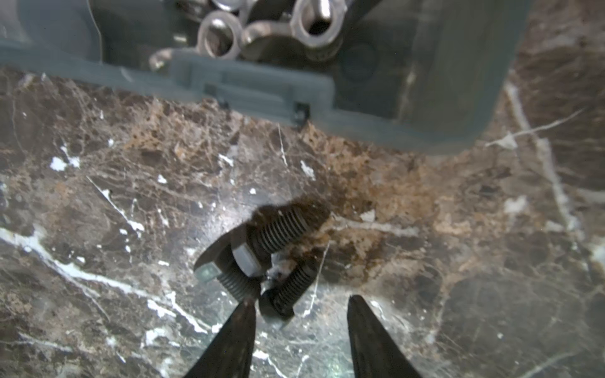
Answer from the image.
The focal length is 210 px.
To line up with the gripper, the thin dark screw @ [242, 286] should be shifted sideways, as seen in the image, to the right.
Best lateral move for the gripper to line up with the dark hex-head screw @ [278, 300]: left.
